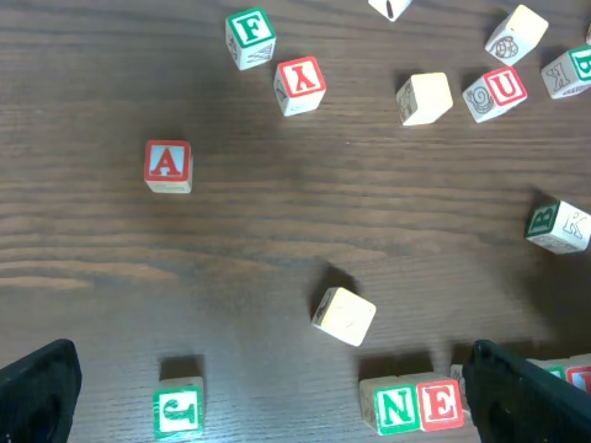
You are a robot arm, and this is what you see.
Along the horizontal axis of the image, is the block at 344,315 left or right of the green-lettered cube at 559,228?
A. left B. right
A
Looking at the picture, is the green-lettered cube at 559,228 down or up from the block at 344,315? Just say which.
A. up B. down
A
